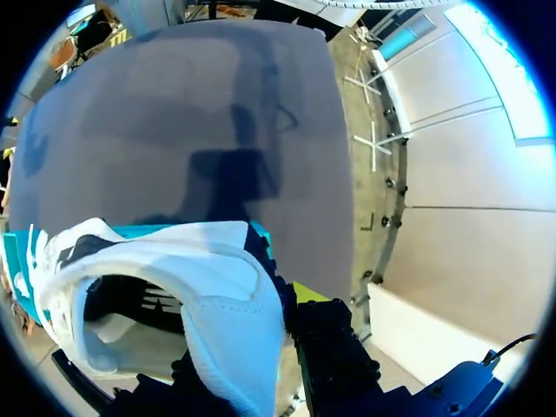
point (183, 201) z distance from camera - 12.9 inches
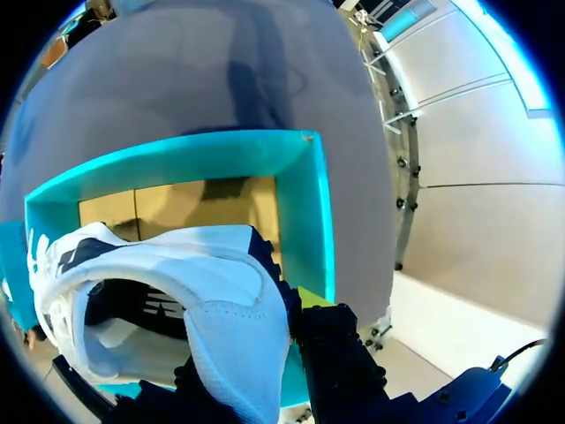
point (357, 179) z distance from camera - 11.8 inches
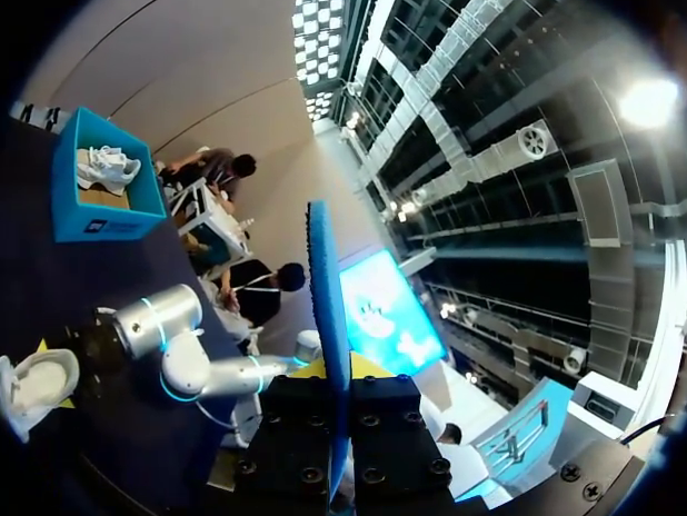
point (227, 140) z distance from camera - 78.6 inches
